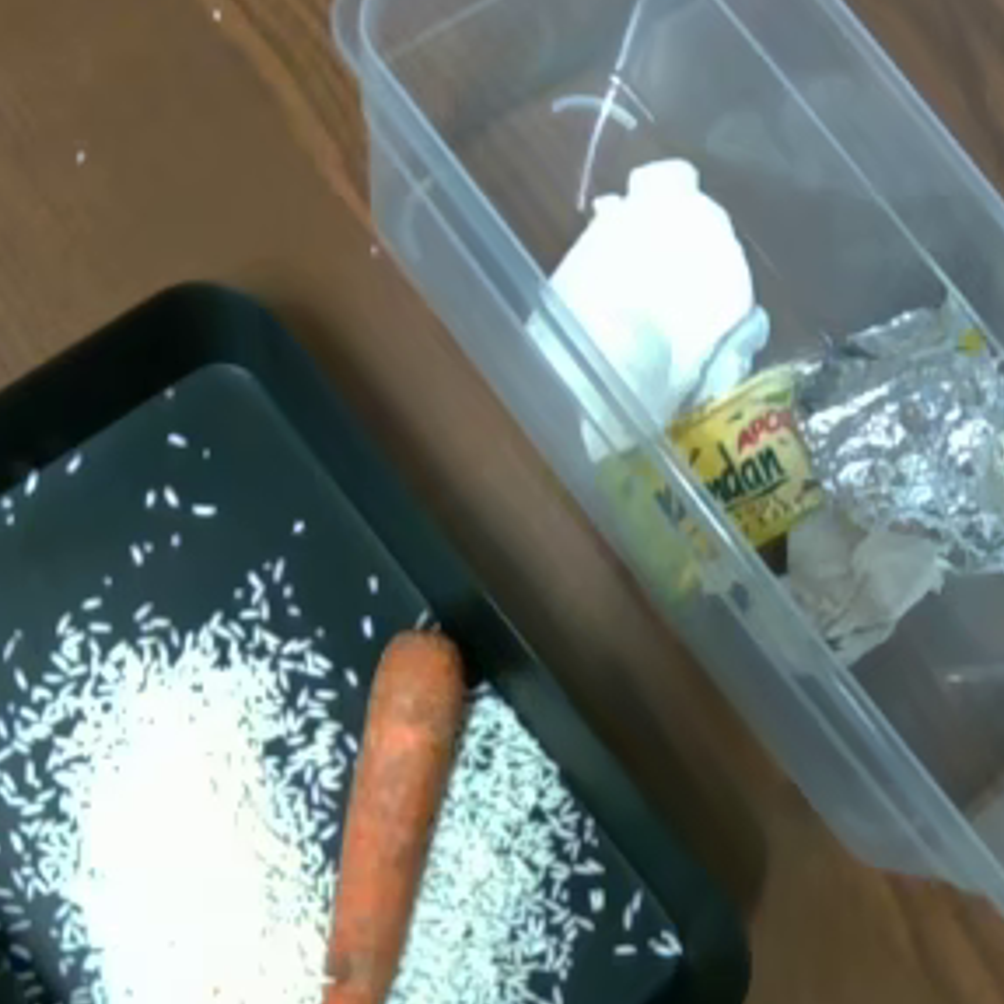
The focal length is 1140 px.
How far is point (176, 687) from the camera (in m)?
0.352
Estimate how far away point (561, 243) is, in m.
0.404
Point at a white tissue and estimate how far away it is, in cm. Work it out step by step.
Pixel: (652, 274)
Opposite edges: (596, 205), (692, 403)
Apparent size = sqrt((692 - 596)^2 + (403 - 205)^2) = 220 px
Real size: about 7.6 cm
Distance from the camera = focal length * real size / apparent size = 1140 * 7.6 / 220 = 39.4 cm
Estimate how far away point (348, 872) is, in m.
0.336
